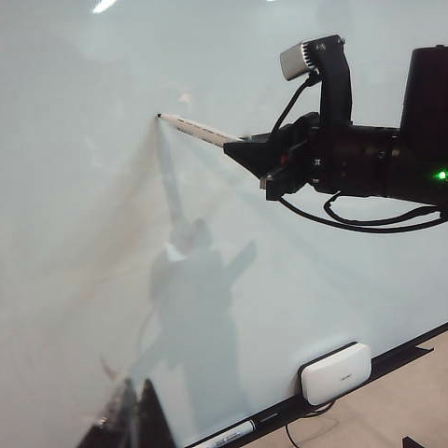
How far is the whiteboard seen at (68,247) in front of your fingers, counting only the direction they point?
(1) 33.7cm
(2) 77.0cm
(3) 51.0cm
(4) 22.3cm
1
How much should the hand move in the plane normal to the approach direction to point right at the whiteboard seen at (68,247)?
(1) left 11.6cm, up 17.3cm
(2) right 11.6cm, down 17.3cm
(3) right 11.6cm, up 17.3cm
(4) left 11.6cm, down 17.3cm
4
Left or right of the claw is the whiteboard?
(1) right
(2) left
2
